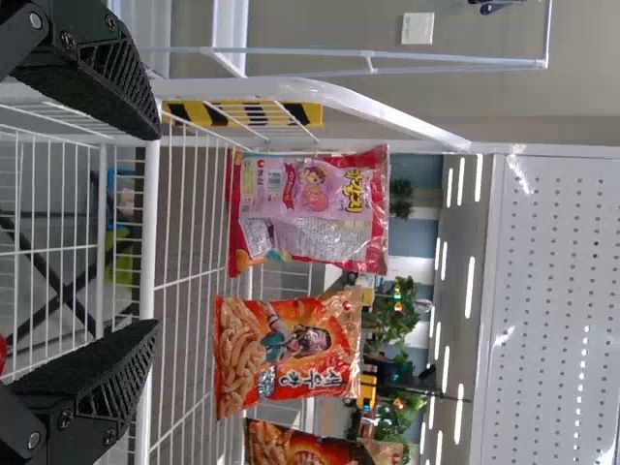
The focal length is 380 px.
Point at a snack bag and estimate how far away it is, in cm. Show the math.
Location: (281, 349)
Edge pixels: (215, 358), (358, 348)
Apparent span = sqrt((358 - 215)^2 + (358 - 348)^2) = 143 px
True span: about 19.9 cm
Distance = focal length * true span / apparent span = 380 * 19.9 / 143 = 52.9 cm
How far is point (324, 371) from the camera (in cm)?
53.6
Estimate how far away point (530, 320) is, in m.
0.507
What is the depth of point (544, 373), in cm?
50.6
